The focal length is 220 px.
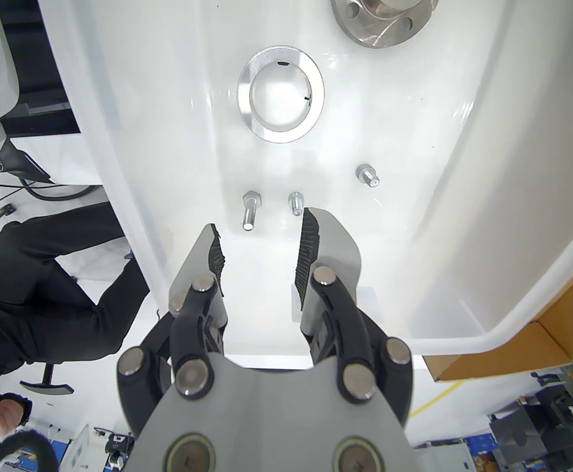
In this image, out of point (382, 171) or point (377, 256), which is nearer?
point (382, 171)

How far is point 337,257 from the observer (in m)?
0.096

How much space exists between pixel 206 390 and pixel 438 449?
679.9 centimetres

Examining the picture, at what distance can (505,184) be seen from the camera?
16.6 centimetres

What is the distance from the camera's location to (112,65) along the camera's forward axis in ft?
0.390

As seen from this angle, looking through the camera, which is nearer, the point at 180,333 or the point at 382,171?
the point at 180,333

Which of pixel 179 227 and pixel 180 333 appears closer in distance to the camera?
pixel 180 333

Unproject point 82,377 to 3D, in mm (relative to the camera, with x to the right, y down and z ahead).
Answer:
(-2082, 1455, 2064)

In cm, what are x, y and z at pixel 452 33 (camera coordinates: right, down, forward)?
(9.4, -11.4, 11.1)

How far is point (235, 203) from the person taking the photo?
178mm

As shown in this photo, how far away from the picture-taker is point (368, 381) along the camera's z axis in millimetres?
57

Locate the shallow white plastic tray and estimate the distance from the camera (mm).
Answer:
(477, 186), 170 mm

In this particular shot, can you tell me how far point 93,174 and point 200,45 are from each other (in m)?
0.593

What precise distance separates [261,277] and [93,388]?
3317 millimetres

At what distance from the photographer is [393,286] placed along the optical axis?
0.241m

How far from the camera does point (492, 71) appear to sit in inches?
4.82

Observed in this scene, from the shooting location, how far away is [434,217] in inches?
7.37

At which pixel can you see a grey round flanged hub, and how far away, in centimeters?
[385, 17], 9.7 centimeters

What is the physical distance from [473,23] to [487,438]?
632.0cm

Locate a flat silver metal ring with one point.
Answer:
(280, 94)
